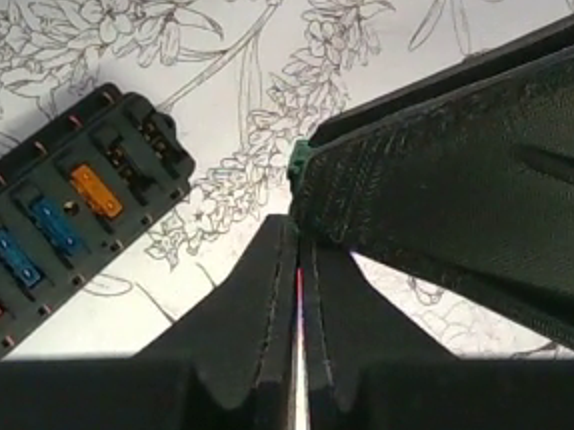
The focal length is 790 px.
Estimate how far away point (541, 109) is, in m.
0.12
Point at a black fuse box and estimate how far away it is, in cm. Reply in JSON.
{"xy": [39, 225], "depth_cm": 24.4}
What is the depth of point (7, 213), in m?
0.24
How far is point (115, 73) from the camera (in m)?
0.30
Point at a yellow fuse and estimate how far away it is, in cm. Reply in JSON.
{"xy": [89, 185], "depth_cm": 25.0}
